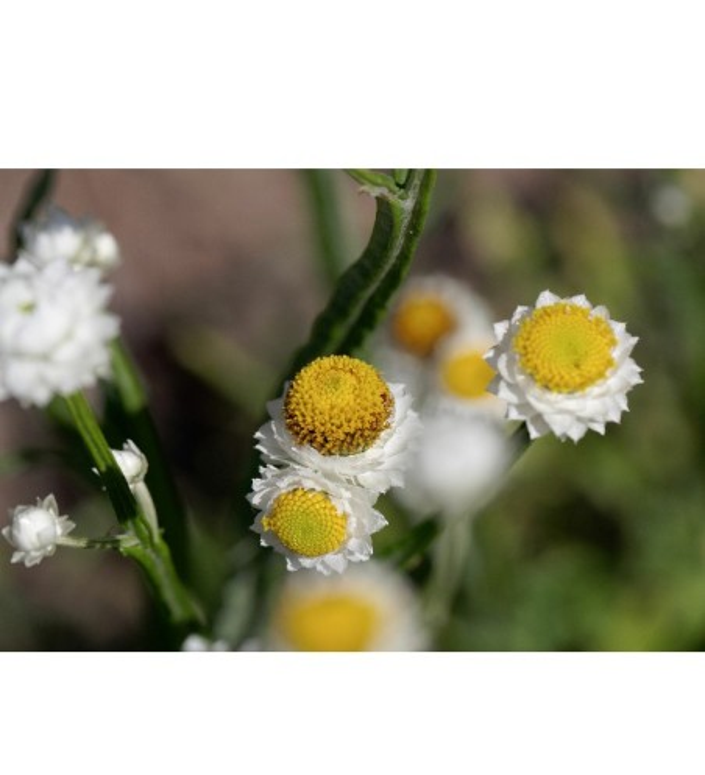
To fit around the white everlasting flower at (342, 424), the fingers should spread 14 millimetres.
Lengthwise, the out-of-focus flower at (348, 613) comes in at around 18 millimetres.
The flower head at (563, 367) appears at a camera distance of 158 millimetres.
The real width of the flower head at (563, 367) is roughly 14 millimetres.
The estimated width of the yellow disc floret at (337, 406) is 10 millimetres.
